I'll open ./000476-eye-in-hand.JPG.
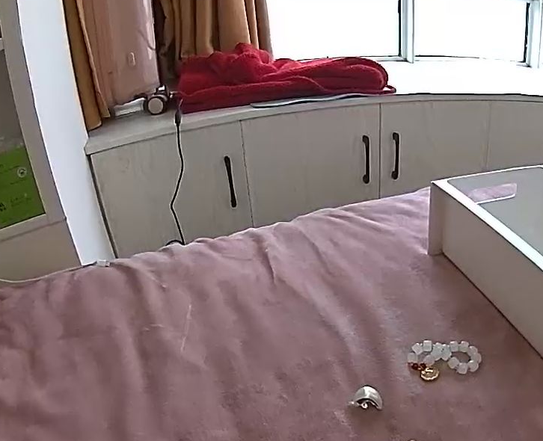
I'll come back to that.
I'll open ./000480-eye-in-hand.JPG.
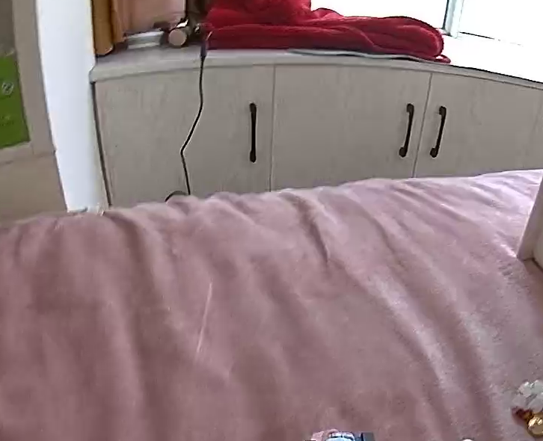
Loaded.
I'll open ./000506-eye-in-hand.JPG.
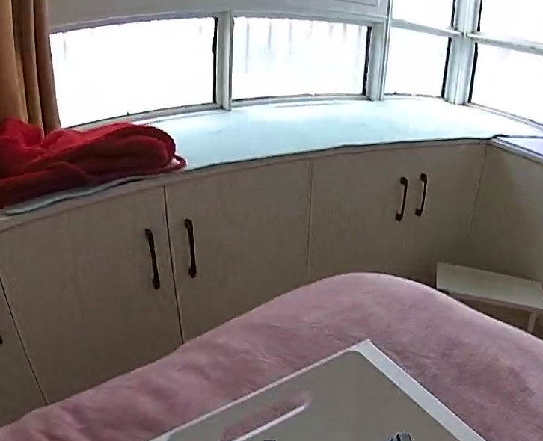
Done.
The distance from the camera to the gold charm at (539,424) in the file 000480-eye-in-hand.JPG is 25.2cm.
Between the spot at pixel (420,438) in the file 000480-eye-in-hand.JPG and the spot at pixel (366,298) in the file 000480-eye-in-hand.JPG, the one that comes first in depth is the spot at pixel (420,438) in the file 000480-eye-in-hand.JPG.
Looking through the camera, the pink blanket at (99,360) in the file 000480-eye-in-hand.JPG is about 31.2cm away.
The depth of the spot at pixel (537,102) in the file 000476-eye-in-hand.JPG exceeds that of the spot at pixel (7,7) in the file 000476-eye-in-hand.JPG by 67.7cm.
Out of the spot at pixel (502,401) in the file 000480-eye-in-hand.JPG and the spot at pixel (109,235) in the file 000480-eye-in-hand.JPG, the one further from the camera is the spot at pixel (109,235) in the file 000480-eye-in-hand.JPG.
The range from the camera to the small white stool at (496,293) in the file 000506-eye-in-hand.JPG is 121.8cm.
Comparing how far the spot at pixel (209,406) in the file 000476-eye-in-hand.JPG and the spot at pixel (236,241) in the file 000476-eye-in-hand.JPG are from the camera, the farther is the spot at pixel (236,241) in the file 000476-eye-in-hand.JPG.
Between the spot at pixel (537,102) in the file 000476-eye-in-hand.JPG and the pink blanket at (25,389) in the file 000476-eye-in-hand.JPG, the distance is 144.5cm.
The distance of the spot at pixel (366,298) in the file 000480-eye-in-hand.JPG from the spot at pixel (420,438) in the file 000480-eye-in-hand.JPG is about 13.0cm.
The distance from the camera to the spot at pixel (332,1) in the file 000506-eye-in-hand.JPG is 160.4cm.
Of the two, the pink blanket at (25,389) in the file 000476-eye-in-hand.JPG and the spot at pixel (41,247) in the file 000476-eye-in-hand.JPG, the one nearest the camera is the pink blanket at (25,389) in the file 000476-eye-in-hand.JPG.
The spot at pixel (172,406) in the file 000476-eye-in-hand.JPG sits 38.8cm from the camera.
